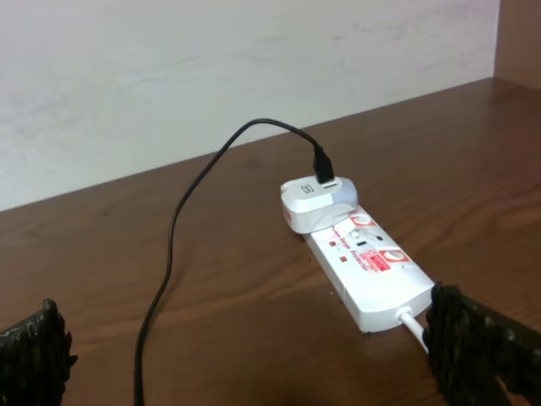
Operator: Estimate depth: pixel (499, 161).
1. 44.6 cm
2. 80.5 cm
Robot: 1. 44.6 cm
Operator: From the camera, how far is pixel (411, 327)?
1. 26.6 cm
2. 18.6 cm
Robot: 1. 26.6 cm
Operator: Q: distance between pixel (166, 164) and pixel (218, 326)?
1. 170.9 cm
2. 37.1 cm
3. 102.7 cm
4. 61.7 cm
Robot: 2. 37.1 cm
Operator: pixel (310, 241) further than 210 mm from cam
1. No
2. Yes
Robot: 2. Yes
